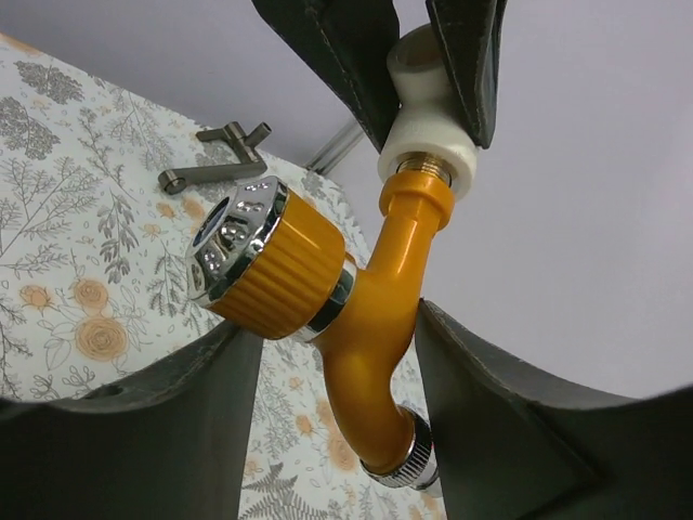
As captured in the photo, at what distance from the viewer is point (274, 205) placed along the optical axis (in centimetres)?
10.1

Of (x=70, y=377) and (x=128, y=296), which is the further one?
(x=128, y=296)

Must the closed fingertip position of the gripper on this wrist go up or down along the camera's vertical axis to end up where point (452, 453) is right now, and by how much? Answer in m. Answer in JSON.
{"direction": "down", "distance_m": 0.028}

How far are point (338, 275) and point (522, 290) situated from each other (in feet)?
1.802

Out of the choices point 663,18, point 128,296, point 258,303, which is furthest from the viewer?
point 663,18

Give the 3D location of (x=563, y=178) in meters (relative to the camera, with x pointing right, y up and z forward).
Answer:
(0.302, 0.115, 0.582)

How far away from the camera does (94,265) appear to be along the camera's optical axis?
366 mm

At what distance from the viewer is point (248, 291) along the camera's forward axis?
0.099m

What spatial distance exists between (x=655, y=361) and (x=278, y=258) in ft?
1.824

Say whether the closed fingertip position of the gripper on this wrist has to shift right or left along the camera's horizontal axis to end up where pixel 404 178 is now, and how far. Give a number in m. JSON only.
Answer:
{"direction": "right", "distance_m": 0.023}

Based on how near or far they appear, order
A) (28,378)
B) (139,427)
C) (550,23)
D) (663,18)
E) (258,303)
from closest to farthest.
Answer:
(139,427) → (258,303) → (28,378) → (663,18) → (550,23)

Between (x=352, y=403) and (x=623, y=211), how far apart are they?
550 millimetres

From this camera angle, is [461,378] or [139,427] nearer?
[139,427]

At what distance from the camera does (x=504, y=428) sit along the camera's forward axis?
0.069m

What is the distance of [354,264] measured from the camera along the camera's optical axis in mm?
123

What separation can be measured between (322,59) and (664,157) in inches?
21.22

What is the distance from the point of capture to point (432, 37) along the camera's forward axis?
15.4cm

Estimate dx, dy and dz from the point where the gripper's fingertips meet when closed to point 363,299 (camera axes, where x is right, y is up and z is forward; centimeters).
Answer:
(0.7, 0.7, -2.9)

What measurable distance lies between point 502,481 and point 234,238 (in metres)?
0.073

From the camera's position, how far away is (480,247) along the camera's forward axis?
0.644m

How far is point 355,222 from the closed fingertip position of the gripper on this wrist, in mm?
652

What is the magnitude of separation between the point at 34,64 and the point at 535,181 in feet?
2.072

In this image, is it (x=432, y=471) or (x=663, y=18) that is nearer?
(x=432, y=471)

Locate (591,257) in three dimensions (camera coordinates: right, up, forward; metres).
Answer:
(0.321, 0.005, 0.547)

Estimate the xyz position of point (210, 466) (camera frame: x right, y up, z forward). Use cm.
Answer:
(-2.8, -4.3, 8.7)

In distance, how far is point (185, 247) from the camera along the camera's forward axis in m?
0.455

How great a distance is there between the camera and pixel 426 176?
0.486ft
